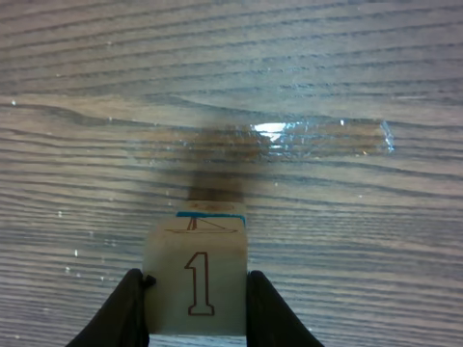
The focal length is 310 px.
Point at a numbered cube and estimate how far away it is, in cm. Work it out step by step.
Position in the image: (195, 259)
Opposite edges: (152, 276), (245, 276)
Size in pixels = 245 − 152 = 93 px
True size ≈ 2.6 cm
Depth = focal length × true size ÷ size in pixels = 310 × 2.6 ÷ 93 = 8.7 cm
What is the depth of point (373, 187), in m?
0.151
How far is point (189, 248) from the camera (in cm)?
8.7
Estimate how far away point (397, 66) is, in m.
0.147
